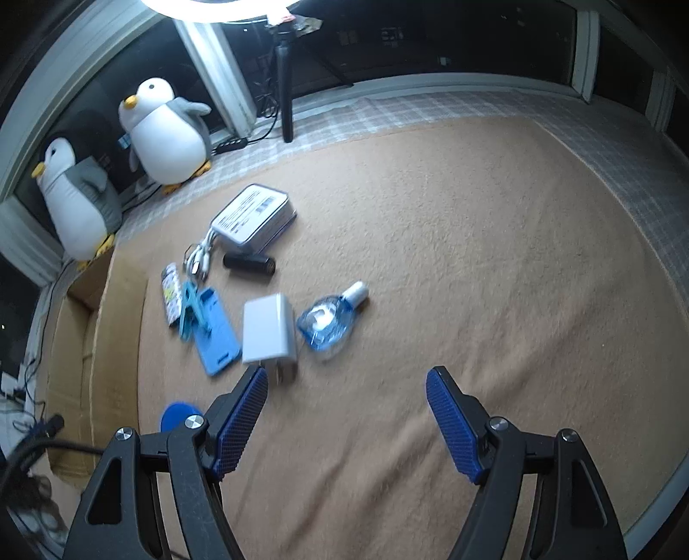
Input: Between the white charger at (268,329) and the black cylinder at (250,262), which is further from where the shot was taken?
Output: black cylinder
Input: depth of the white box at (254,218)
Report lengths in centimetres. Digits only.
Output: 22.8
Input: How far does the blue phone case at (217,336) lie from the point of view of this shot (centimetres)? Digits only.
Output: 20.2
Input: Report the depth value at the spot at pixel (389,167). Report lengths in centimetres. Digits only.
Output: 26.3
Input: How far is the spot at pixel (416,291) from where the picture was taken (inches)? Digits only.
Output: 7.5
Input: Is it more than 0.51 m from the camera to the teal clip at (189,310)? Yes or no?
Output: no
